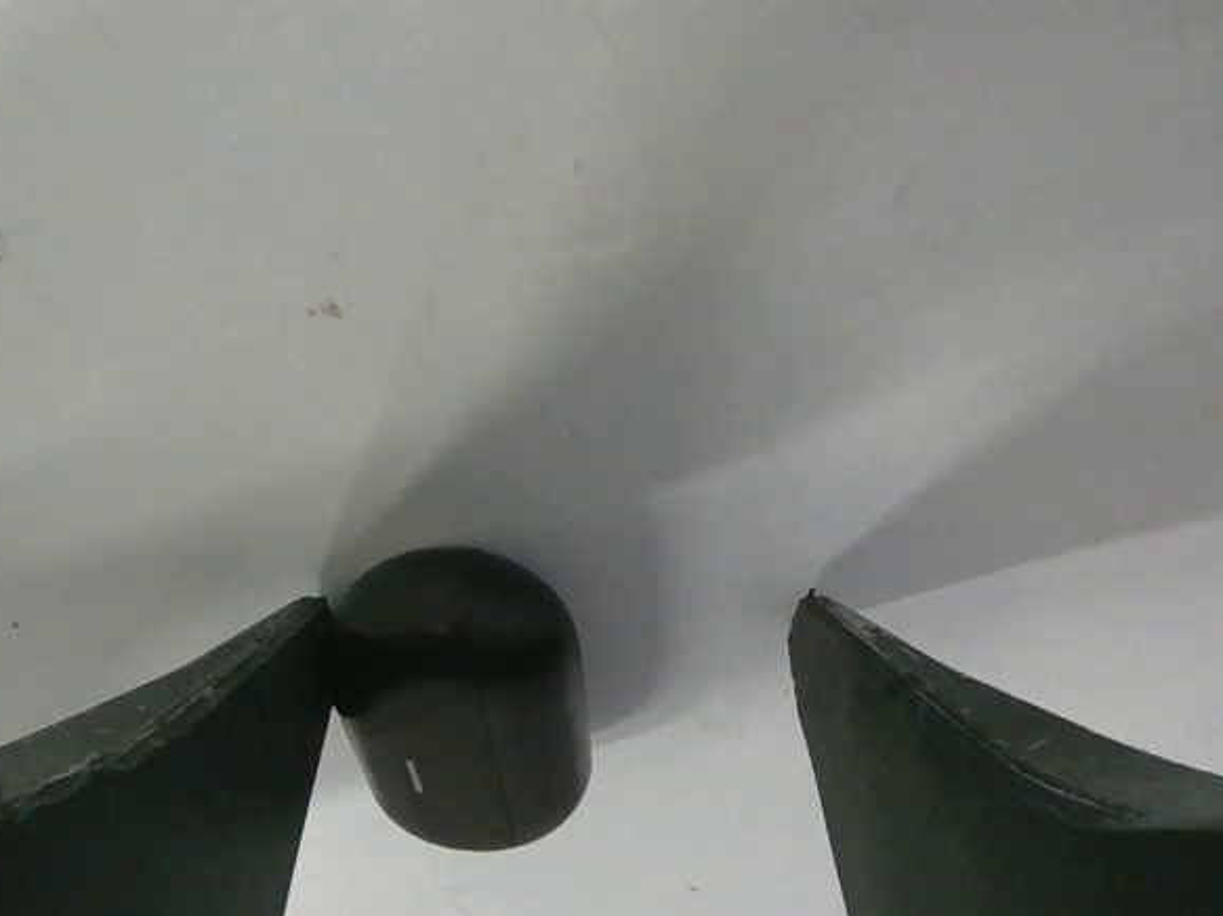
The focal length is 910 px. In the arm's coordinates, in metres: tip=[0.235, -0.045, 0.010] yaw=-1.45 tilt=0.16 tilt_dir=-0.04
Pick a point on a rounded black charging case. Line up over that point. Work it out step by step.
Rounded black charging case: pixel (461, 704)
Spot straight below the gripper: (561, 611)
Gap right in the image ≈ -0.016 m
Gap up in the image ≈ -0.006 m
Image right, in the arm's axes = (cos(yaw), sin(yaw)) = (cos(-1.45), sin(-1.45)) = (0.121, -0.993)
Image up, in the arm's axes = (-sin(yaw), cos(yaw)) = (0.993, 0.121)
Move = gap right × image right + gap up × image up = -0.016 × (0.121, -0.993) + (-0.006) × (0.993, 0.121) = (-0.008, 0.015) m
Target = tip + move = (0.235, -0.045) + (-0.008, 0.015) = (0.227, -0.030) m
Length of the move = √((-0.008)² + 0.015²) = 0.017 m
Already lined up (within 0.02 m)? 0.017 < 0.02, so yes
